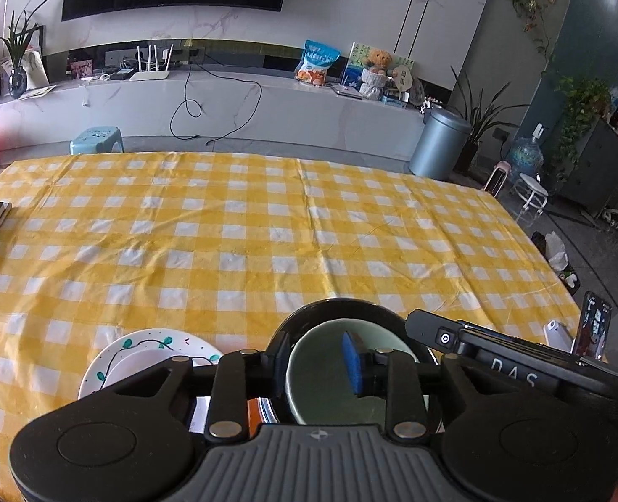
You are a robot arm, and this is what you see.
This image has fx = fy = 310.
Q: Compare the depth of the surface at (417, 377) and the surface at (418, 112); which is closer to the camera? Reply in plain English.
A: When the surface at (417, 377) and the surface at (418, 112) are compared by distance to the camera, the closer is the surface at (417, 377).
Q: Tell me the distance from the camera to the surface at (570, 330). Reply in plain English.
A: The depth at the surface at (570, 330) is 39.8 centimeters.
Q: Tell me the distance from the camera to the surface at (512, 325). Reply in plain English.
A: In this image, the depth of the surface at (512, 325) is roughly 37.9 centimeters.
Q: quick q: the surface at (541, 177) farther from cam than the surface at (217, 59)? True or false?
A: true
